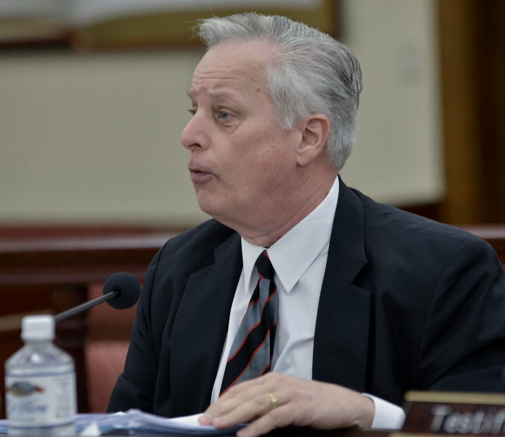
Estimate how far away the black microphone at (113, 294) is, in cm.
373.1
